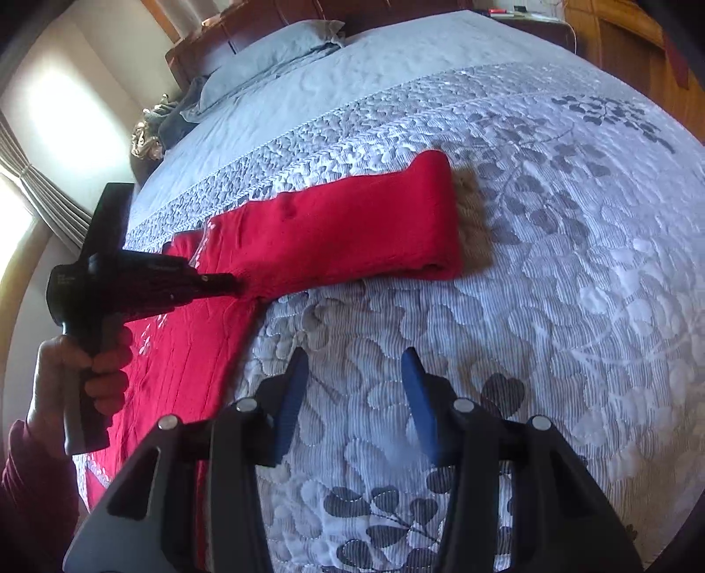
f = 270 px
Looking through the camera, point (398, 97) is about 0.349 metres away.
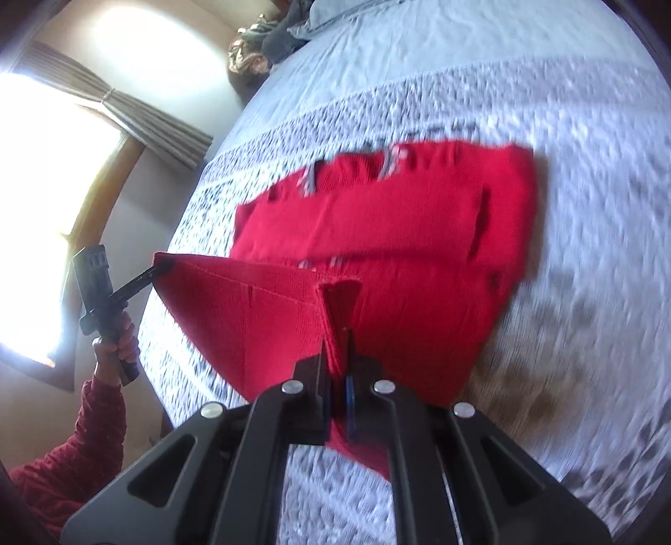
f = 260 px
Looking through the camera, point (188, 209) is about 0.830 metres away.
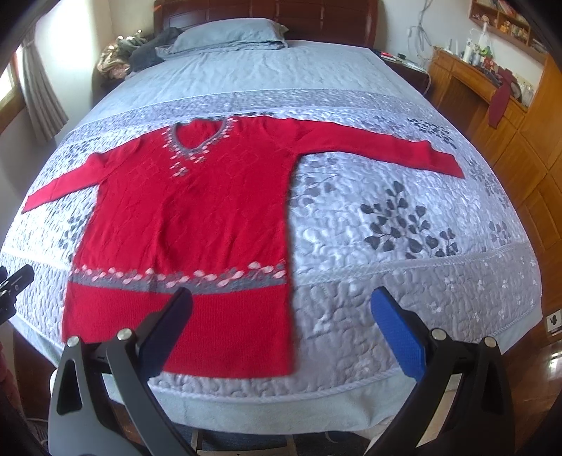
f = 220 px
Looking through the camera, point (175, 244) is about 0.308 metres away.
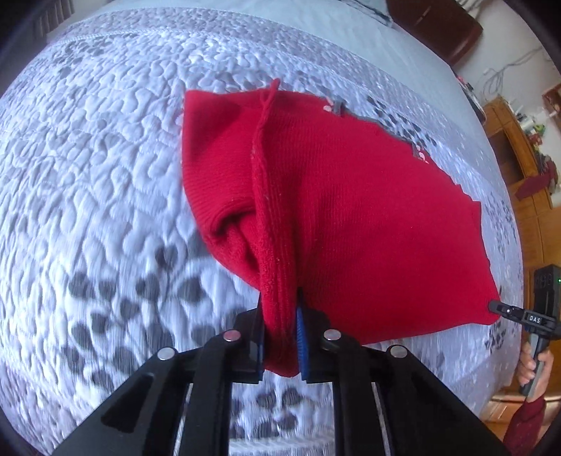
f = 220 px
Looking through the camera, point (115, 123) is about 0.155 metres away.
